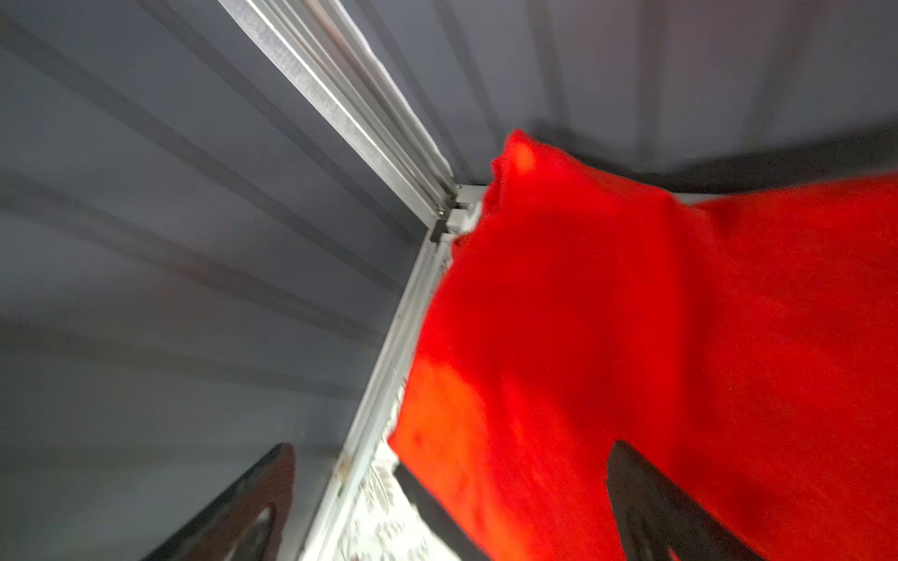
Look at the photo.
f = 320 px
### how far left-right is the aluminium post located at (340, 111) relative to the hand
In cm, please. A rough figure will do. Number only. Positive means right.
-9

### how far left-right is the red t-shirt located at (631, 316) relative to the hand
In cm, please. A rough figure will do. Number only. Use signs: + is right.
9

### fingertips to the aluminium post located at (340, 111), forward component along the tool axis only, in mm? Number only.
242

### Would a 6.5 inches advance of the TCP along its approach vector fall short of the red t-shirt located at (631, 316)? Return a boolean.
False

